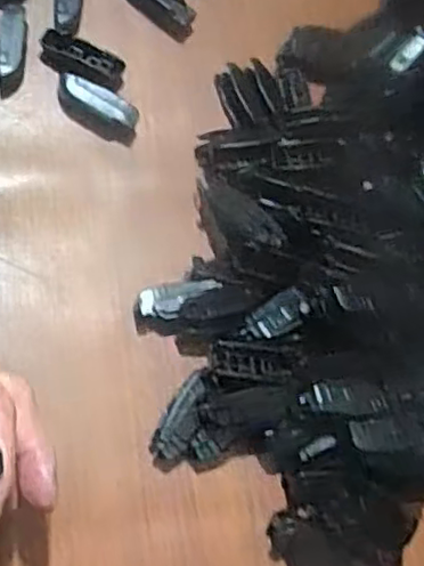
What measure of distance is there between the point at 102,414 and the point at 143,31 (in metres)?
0.250

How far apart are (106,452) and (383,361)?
148 mm

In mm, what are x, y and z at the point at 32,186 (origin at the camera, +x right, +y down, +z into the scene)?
(-106, -56, 391)

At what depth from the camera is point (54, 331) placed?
374 mm

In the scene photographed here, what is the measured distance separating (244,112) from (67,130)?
115 mm

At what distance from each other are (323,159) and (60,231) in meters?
0.159

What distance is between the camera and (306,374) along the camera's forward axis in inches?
14.87

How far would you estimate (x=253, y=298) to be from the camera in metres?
0.387

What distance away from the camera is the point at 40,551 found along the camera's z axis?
0.349m

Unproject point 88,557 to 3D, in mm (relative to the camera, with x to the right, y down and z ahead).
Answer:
(-62, 127, 355)

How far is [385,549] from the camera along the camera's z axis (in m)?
0.383

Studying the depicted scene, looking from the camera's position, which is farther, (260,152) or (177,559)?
(260,152)

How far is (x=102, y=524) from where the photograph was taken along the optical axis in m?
0.360

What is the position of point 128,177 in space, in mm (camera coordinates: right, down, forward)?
(-51, -65, 413)

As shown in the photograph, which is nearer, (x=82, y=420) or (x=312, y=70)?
(x=82, y=420)

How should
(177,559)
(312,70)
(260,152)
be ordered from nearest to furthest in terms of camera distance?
(177,559) → (260,152) → (312,70)

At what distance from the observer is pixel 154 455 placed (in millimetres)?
375

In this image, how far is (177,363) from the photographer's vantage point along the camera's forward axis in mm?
390

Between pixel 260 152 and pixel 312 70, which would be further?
pixel 312 70

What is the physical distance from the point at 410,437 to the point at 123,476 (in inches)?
5.73

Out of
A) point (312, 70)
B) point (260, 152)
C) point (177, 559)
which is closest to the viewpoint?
point (177, 559)

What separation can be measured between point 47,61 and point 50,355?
186 mm

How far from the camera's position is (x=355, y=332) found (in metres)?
0.382
